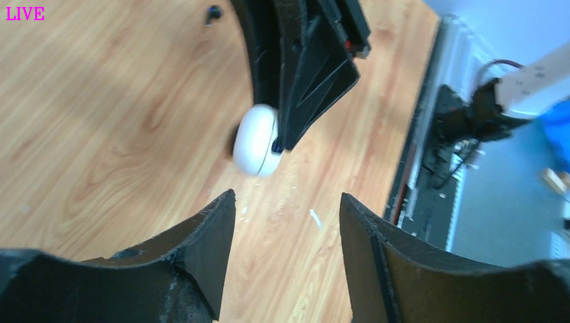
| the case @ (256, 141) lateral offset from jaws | 0.9 inches left |
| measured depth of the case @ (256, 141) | 8.0 inches |
